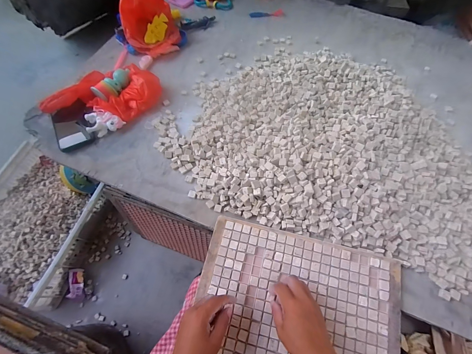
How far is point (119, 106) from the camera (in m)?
0.58
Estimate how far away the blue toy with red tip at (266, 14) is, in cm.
82.6
